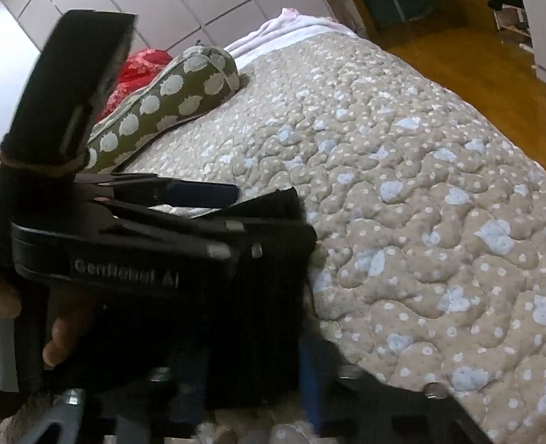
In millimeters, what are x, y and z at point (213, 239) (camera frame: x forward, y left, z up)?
(99, 21, -6)

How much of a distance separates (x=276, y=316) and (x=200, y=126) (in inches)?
13.73

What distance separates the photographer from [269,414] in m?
0.096

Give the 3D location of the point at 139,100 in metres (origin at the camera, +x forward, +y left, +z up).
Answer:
(0.414, 0.214, 0.205)

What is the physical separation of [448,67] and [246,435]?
1.932 m

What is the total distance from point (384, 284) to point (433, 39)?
2.490 m

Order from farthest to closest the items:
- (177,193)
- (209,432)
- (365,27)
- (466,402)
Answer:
(365,27) > (177,193) > (209,432) > (466,402)

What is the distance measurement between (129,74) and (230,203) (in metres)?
1.265

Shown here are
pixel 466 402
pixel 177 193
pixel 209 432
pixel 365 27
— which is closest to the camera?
pixel 466 402

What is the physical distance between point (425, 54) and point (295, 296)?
7.021 ft

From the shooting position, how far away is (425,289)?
0.100 meters

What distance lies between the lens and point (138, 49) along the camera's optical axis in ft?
5.844

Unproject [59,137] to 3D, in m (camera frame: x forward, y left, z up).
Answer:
(0.077, 0.072, 0.031)

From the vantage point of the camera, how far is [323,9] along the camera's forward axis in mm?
1615

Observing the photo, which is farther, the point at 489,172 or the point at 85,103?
the point at 489,172

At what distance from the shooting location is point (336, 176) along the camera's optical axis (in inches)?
6.54

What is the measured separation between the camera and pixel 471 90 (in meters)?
1.092

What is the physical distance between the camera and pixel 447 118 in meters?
0.158

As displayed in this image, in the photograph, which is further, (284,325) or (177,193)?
(177,193)

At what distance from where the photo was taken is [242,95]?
40.5cm

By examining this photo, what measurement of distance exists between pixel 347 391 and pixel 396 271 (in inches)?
2.26

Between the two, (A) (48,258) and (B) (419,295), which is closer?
(A) (48,258)

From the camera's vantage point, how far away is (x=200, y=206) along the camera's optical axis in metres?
0.195
